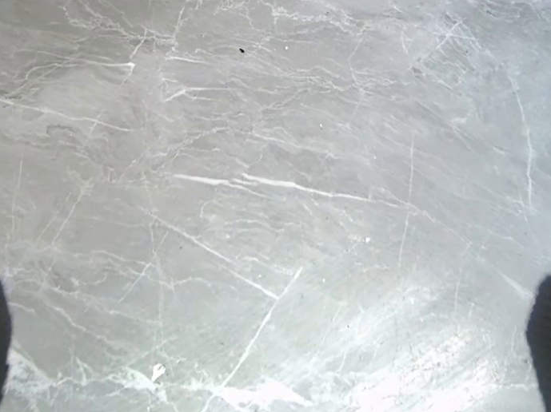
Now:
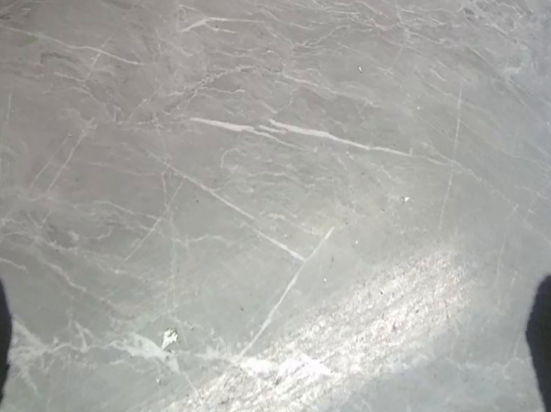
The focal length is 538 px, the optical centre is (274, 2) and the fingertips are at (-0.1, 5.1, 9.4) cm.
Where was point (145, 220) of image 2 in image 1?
[135, 266]
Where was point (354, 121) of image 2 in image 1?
[318, 172]
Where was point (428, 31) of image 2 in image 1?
[380, 89]
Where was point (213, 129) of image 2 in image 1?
[194, 184]
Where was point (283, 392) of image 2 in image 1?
out of view
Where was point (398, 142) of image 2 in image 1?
[358, 189]
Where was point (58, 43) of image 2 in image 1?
[61, 116]
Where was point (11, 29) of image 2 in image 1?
[22, 106]
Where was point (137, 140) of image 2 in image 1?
[128, 196]
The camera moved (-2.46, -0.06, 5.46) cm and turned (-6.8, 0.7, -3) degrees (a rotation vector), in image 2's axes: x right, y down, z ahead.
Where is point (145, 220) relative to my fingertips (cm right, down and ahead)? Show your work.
In image 1: (135, 266)
Lens distortion: small, but non-square pixels can throw off triangulation
Depth ≈ 25.0 cm
Right of the camera ≈ -6.0 cm
Down from the camera ≈ 9.5 cm
Offset = (right, down, depth) - fingertips = (-6.0, 9.5, 25.0) - (-0.1, 5.1, 9.4) = (-5.9, 4.4, 15.6) cm
Would the fingertips close on that exact spot? no
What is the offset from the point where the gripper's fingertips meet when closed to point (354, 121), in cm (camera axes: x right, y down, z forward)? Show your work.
In image 1: (318, 172)
Lens distortion: small
With the camera's turn undone = (318, 172) rotated by (6.8, -0.7, 3) degrees = (303, 106)
Disparity in x = 303 - 354 = -51 px
Pixels from centre = 303 - 274 = 29 px
Depth = (focal length × move right - pixels from centre × move ahead) / disparity = (538 × (-2.46) - 29 × 5.46) / (-51) = (-1323.48 - 158.34) / (-51) = -1481.82 / (-51) = 29.1 cm
Right of the camera ≈ 4.4 cm
Down from the camera ≈ 6.0 cm
Offset = (right, down, depth) - fingertips = (4.4, 6.0, 29.1) - (-0.1, 5.1, 9.4) = (4.5, 0.9, 19.7) cm
Would the fingertips close on that exact spot? no
